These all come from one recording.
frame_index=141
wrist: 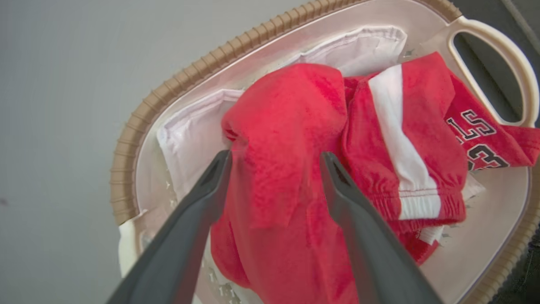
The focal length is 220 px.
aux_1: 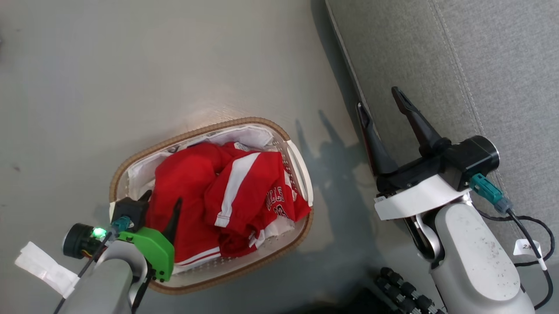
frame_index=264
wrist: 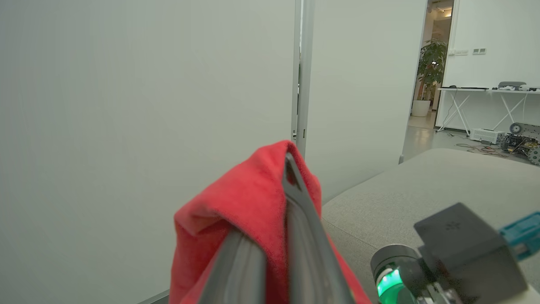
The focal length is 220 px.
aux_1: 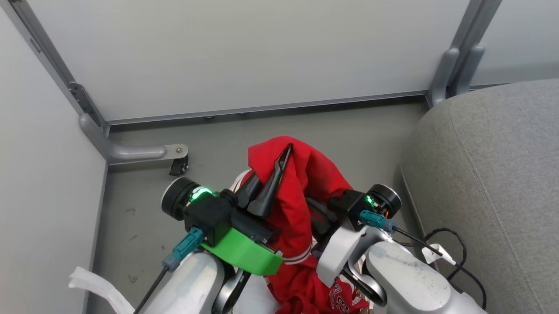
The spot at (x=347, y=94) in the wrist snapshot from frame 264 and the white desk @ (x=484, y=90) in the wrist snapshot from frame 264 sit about 134.5 inches from each other.
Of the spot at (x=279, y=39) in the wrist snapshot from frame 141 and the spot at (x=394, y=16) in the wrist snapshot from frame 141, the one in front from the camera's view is the spot at (x=279, y=39) in the wrist snapshot from frame 141.
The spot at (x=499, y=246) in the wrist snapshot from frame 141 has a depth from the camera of 6.3 inches.
